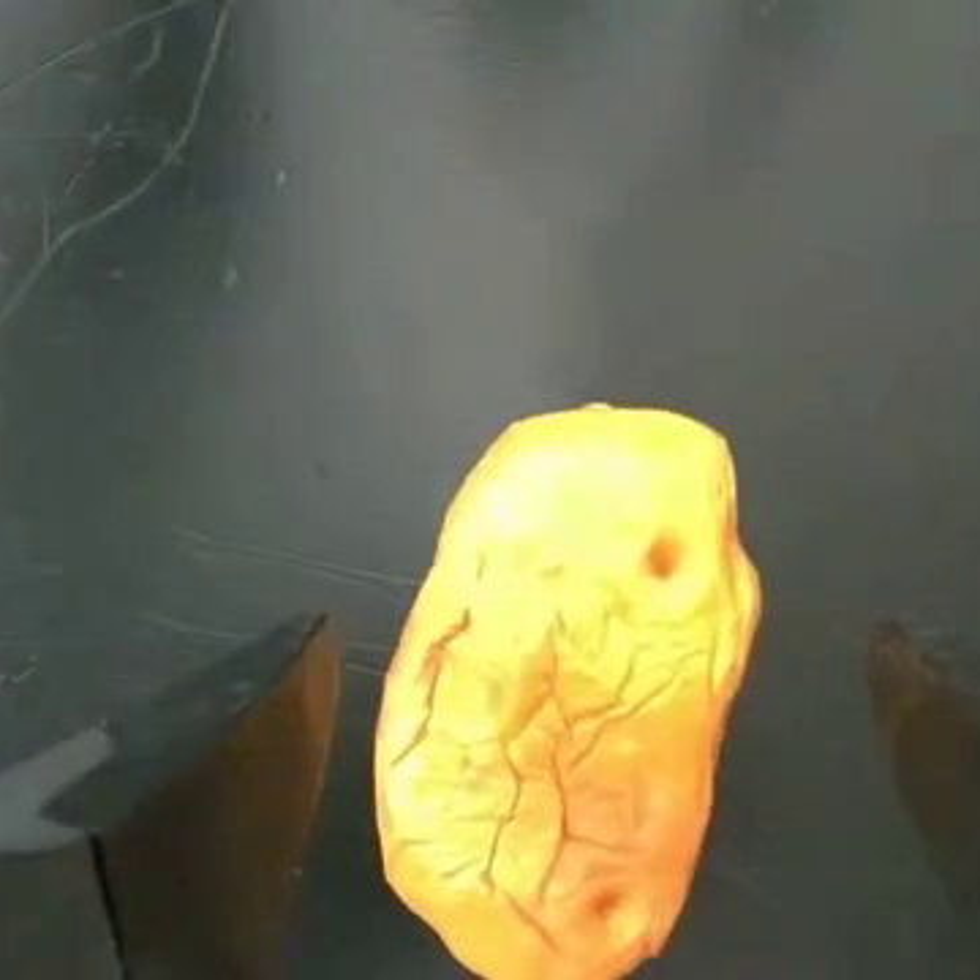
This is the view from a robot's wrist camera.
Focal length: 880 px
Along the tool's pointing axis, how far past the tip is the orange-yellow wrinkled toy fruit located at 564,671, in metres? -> It's 0.010 m.
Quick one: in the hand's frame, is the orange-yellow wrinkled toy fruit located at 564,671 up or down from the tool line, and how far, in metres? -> Move 0.009 m down.
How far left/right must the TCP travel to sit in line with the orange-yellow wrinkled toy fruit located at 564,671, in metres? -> About 0.005 m to the left, I think.
